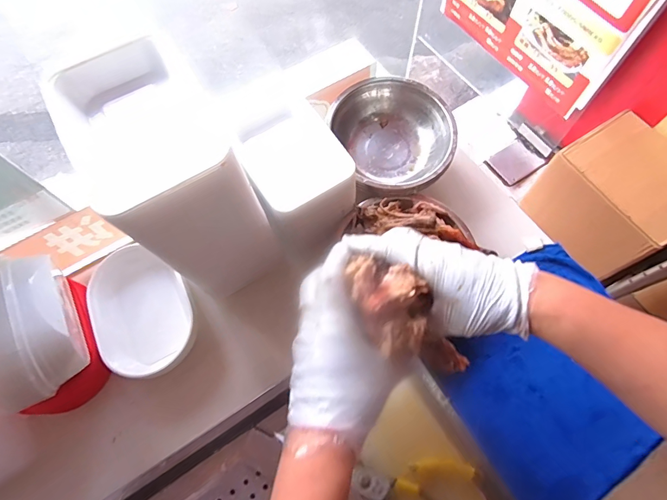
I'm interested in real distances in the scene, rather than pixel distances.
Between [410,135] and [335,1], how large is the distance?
2087mm

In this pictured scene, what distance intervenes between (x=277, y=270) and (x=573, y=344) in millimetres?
382

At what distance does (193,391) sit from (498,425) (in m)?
0.397

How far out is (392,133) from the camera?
2.064 feet

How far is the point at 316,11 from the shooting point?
222.6 cm

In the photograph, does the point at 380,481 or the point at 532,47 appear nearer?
the point at 380,481

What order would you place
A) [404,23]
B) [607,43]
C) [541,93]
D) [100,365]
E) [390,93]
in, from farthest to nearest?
[404,23]
[541,93]
[607,43]
[390,93]
[100,365]

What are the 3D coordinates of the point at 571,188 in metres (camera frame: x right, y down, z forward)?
(0.740, -0.194, 1.175)

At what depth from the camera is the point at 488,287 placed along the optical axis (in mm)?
314

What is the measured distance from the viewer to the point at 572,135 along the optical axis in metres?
1.425

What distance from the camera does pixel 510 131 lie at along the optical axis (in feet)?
5.126

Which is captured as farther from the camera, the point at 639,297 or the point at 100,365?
the point at 639,297

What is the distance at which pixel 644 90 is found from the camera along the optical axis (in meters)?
1.163

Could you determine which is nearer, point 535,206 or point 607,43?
point 607,43

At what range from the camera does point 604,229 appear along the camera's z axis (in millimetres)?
1149

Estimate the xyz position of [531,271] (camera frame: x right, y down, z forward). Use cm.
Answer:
(16.3, 1.7, 31.7)

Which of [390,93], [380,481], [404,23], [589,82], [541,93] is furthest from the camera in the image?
[404,23]

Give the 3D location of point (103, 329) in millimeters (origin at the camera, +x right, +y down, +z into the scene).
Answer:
(-290, 99, 514)

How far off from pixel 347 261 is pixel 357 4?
2435 mm

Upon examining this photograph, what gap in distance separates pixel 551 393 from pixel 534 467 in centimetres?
9.0

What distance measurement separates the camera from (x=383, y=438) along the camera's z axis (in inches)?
17.75

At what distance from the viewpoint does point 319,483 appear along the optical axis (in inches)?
10.88

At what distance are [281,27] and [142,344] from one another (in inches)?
89.07
